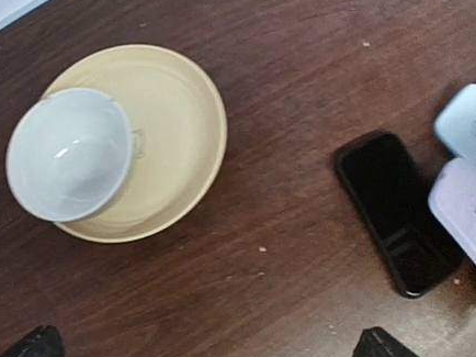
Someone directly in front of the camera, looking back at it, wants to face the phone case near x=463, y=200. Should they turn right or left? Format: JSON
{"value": "left"}

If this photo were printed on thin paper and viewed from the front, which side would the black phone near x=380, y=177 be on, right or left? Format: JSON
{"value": "right"}

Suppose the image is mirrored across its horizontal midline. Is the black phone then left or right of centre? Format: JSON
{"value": "right"}

